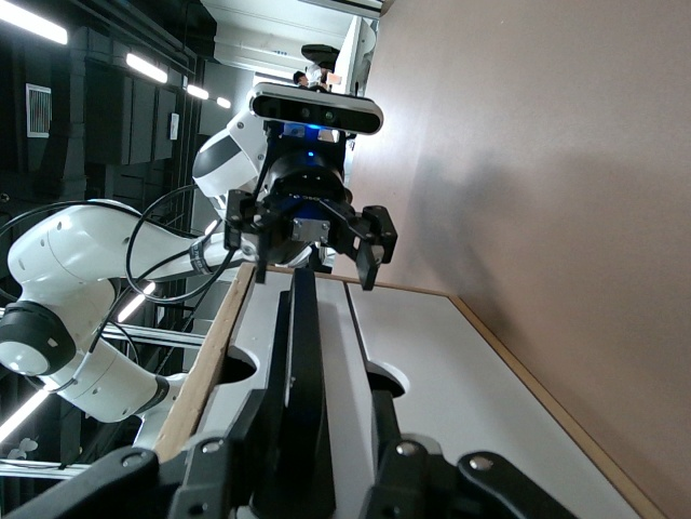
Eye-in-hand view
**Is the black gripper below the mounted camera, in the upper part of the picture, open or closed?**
It is open, with its fingers spread apart.

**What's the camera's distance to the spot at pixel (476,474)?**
10.4 cm.

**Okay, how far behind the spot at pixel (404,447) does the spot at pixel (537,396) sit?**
11.7 cm.

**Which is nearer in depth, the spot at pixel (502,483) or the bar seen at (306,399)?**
The spot at pixel (502,483).

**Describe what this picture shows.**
A white robot arm with a black gripper and a camera mounted on it is seen beside white panels with wooden edges, with black gripper parts in the foreground and ceiling lights in the background.

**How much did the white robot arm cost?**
Can't tell from the photo.

